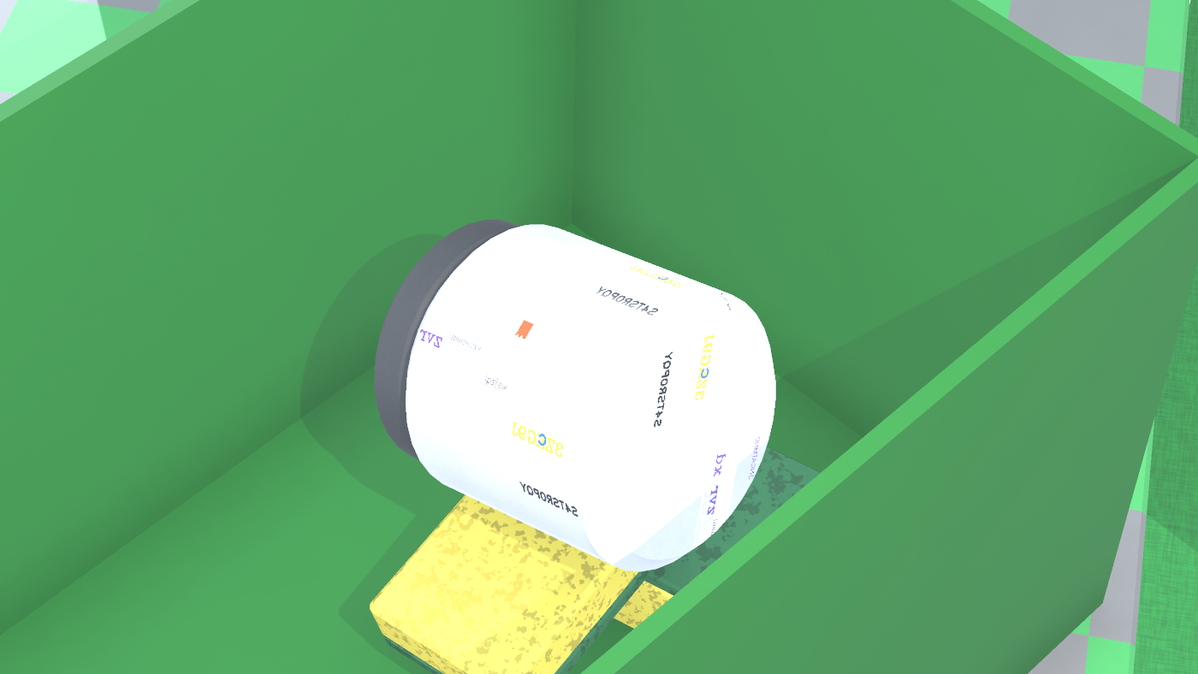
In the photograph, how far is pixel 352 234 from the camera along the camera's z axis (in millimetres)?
944

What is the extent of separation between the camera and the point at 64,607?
0.930m

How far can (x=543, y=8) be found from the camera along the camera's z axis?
3.127 ft

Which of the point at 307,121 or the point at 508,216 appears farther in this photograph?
the point at 508,216

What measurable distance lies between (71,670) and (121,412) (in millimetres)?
90

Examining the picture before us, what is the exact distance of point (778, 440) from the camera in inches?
38.78

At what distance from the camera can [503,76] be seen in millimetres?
959

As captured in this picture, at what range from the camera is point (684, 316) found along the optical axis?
31.61 inches

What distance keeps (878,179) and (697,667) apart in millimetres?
249

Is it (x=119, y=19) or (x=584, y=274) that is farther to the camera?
(x=119, y=19)

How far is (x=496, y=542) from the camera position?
88.2 cm

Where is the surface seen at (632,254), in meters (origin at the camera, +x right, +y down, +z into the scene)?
(0.013, -0.031, 1.033)

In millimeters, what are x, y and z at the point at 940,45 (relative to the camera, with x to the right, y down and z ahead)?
(105, -89, 834)

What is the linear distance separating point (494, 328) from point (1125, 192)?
0.192m

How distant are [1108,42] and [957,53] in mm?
320

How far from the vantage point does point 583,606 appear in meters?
0.865

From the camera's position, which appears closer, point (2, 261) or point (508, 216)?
point (2, 261)

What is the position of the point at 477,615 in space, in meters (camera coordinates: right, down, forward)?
(-0.039, 0.089, 0.867)

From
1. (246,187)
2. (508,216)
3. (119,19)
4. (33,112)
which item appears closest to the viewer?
(33,112)

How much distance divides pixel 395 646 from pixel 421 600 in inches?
0.97

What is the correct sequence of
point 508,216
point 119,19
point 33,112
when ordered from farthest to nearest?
point 119,19, point 508,216, point 33,112

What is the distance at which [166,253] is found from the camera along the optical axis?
0.870 m

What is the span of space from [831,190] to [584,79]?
0.120 metres
